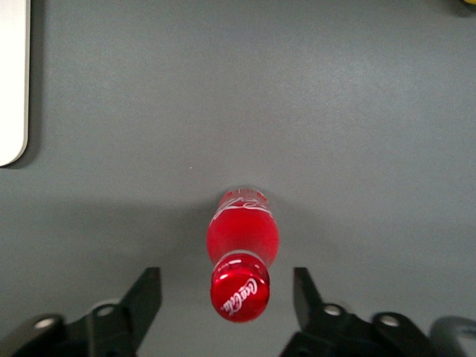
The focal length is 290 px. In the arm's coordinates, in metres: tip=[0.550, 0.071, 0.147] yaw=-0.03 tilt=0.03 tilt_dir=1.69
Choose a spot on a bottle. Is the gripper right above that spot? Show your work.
Bottle: at (239, 246)
Going straight down, the gripper lands at: (223, 277)
Offset right in the picture ~ 0.010 m
Offset up in the picture ~ 0.013 m
Picture right, in the arm's axes = (cos(yaw), sin(yaw)) = (cos(-0.03), sin(-0.03)) = (1.000, -0.030)
Picture up, in the arm's axes = (-sin(yaw), cos(yaw)) = (0.030, 1.000)
Move = offset right * picture right + offset up * picture up = 0.010 * (1.000, -0.030) + 0.013 * (0.030, 1.000) = (0.010, 0.013) m
Goal = tip + move = (0.550, 0.071) + (0.010, 0.013) = (0.560, 0.084) m
Length of the move = sqrt(0.010**2 + 0.013**2) = 0.016 m
Lined up (within 0.02 m)? 0.016 < 0.02, so yes
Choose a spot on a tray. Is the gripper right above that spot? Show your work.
Tray: at (11, 82)
Going straight down, the gripper lands at: (223, 277)
Offset right in the picture ~ -0.227 m
Offset up in the picture ~ 0.144 m
Picture right, in the arm's axes = (cos(yaw), sin(yaw)) = (cos(-0.03), sin(-0.03)) = (1.000, -0.030)
Picture up, in the arm's axes = (-sin(yaw), cos(yaw)) = (0.030, 1.000)
Move = offset right * picture right + offset up * picture up = -0.227 * (1.000, -0.030) + 0.144 * (0.030, 1.000) = (-0.223, 0.151) m
Goal = tip + move = (0.550, 0.071) + (-0.223, 0.151) = (0.327, 0.222) m
Length of the move = sqrt((-0.223)**2 + 0.151**2) = 0.269 m
Lined up (within 0.02 m)? 0.269 >= 0.02, so no
